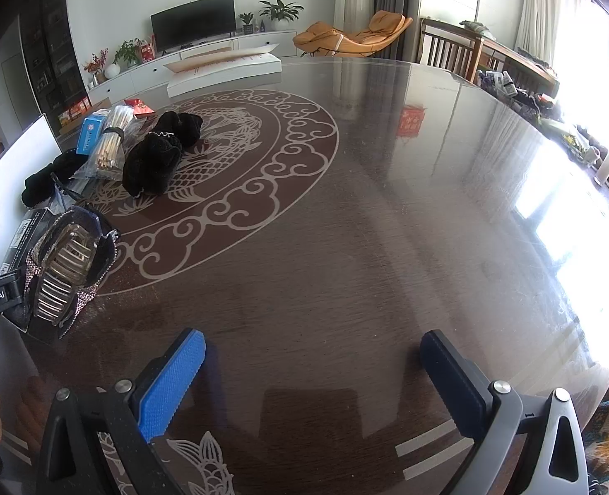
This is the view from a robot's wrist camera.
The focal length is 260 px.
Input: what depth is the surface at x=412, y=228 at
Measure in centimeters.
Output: 15.2
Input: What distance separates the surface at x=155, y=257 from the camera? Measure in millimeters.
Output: 142
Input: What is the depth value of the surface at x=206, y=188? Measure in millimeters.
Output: 178
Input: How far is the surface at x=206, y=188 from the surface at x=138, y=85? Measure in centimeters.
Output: 297.6
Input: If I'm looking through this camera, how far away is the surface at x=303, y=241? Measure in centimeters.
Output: 14.7
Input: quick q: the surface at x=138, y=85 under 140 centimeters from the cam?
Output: no
